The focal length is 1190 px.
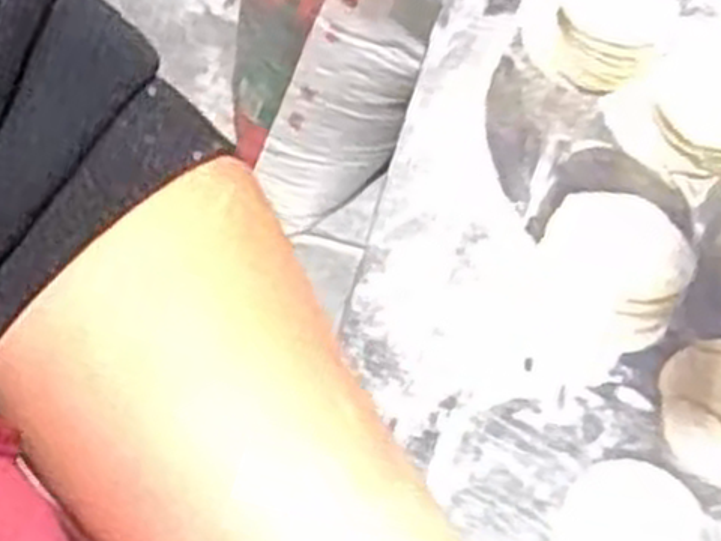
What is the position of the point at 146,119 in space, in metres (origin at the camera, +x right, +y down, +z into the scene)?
(-0.058, -0.040, 0.324)

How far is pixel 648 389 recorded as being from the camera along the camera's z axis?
2.152 feet

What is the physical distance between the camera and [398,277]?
2.216 ft

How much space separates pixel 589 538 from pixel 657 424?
7.7cm

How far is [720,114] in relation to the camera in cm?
74.4

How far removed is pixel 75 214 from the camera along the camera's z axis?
313mm

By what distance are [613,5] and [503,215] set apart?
17.0cm

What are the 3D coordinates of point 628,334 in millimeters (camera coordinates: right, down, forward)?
(147, 37, 672)

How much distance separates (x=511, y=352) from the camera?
66.4 centimetres

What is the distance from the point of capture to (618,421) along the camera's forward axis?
0.647m

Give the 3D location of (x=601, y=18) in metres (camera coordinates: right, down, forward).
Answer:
(0.148, -0.154, 0.774)

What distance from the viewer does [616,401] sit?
65.4 centimetres

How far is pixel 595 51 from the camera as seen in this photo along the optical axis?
0.758 metres

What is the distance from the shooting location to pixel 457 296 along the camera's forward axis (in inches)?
26.45
